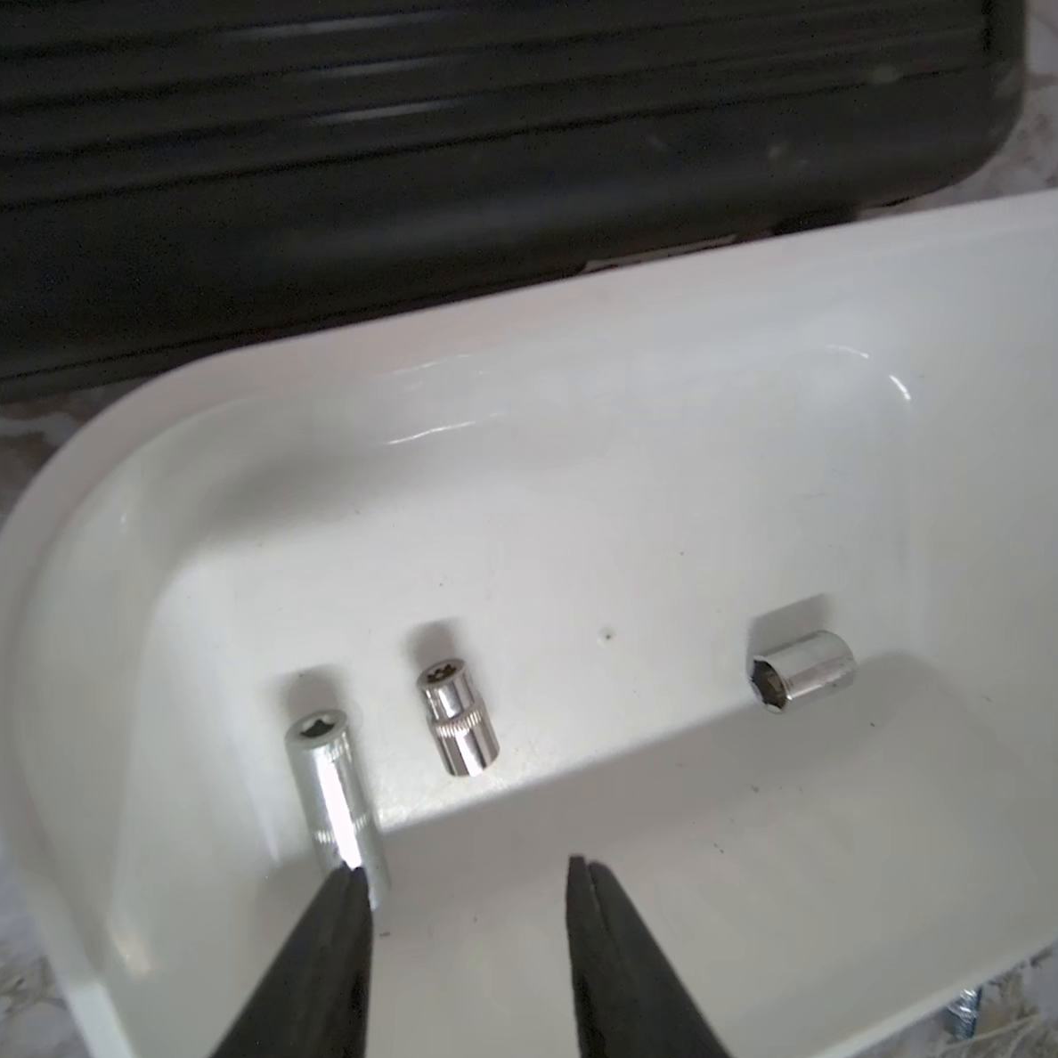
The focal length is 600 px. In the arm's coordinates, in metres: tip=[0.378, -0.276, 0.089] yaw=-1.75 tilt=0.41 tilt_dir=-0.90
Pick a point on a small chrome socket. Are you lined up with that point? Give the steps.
Small chrome socket: pixel (461, 728)
Going straight down, the gripper lands at: (402, 711)
Gap right in the picture ≈ 0.017 m
Gap up in the picture ≈ -0.007 m
Picture right, in the arm's axes = (cos(yaw), sin(yaw)) = (cos(-1.75), sin(-1.75)) = (-0.178, -0.984)
Picture up, in the arm's axes = (-sin(yaw), cos(yaw)) = (0.984, -0.178)
Move = gap right × picture right + gap up × picture up = 0.017 × (-0.178, -0.984) + (-0.007) × (0.984, -0.178) = (-0.010, -0.015) m
New position = tip + move = (0.378, -0.276) + (-0.010, -0.015) = (0.368, -0.291) m
Length of the move = √((-0.010)² + (-0.015)²) = 0.018 m
Lined up (within 0.02 m)? 0.018 < 0.02, so yes
